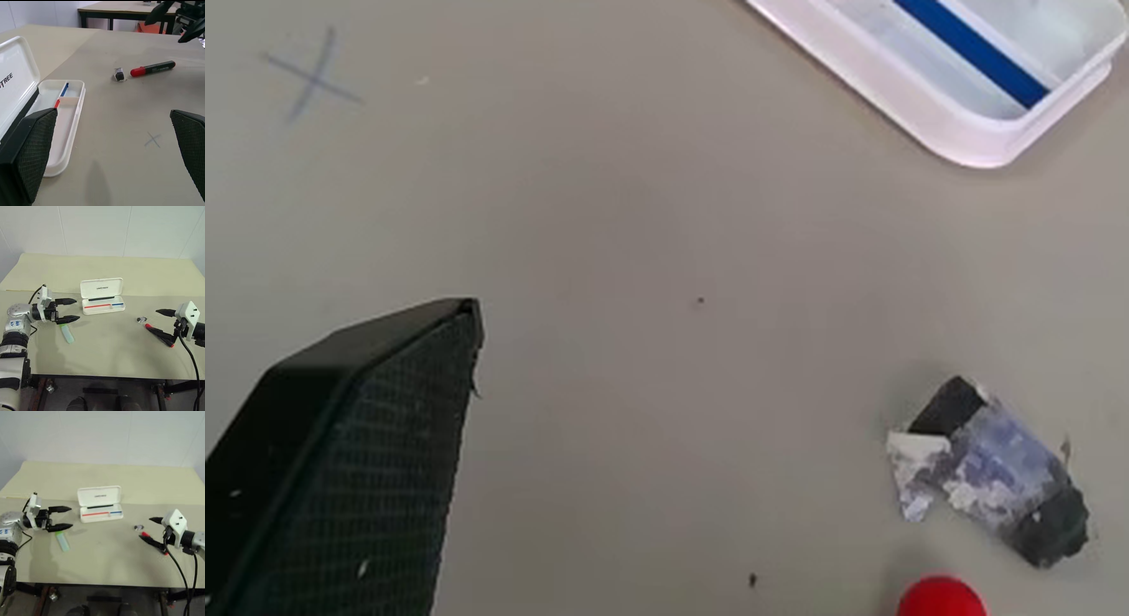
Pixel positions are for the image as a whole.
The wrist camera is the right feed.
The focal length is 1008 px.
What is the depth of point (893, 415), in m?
0.223
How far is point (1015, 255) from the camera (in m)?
0.258
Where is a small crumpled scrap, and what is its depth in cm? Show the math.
Pixel: (995, 477)
Edge pixels: (910, 423), (1066, 557)
Apparent size = sqrt((1066 - 910)^2 + (557 - 423)^2) = 206 px
Physical size ≈ 4.1 cm
Depth = focal length * physical size / apparent size = 1008 * 4.1 / 206 = 20.1 cm
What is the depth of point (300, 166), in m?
0.226
